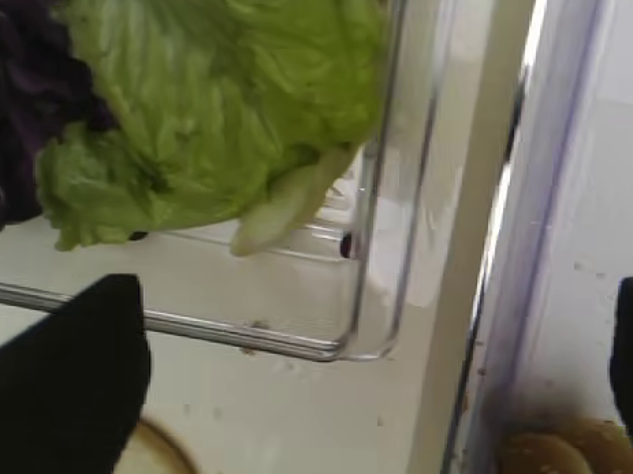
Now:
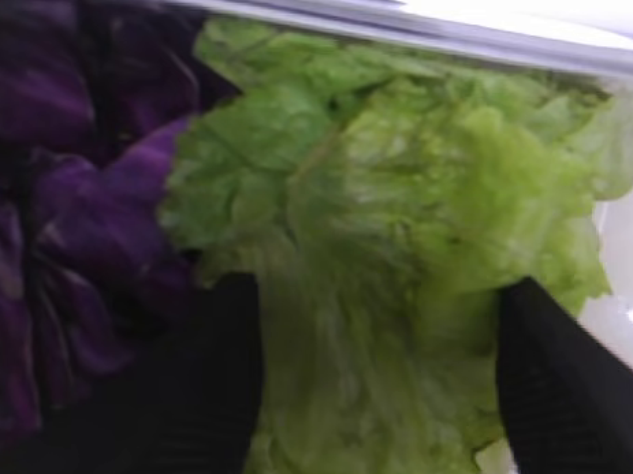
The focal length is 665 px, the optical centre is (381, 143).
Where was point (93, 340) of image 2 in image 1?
[22, 70]
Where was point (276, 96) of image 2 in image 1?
out of view
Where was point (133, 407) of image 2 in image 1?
on the gripper
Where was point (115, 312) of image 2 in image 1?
[34, 49]
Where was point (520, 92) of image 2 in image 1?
out of view
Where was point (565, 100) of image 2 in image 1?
out of view
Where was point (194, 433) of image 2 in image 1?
on the gripper
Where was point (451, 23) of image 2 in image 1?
out of view
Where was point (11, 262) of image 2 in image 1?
out of view
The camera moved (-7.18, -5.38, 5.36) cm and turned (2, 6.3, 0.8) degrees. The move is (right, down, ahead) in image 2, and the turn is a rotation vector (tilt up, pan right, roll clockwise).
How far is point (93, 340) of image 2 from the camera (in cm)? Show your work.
Same point in image 1: (22, 70)
Lens distortion: small
With the camera's turn undone = (22, 70) rotated by (-2, -6.3, -0.8) degrees = (-78, 95)
Shift in y = 95 - 340 = -245 px
Pixels from centre = 95 - 143 = -48 px
Depth = (focal length * move down - pixels from centre * move ahead) / shift = (665 * (-5.38) - (-48) * 5.36) / (-245) = (-3577.7 - (-257.28)) / (-245) = -3320.42 / (-245) = 13.6 cm
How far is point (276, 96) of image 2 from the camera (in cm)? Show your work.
Same point in image 1: out of view, so can't triangulate
Depth by eye ~ 12.2 cm
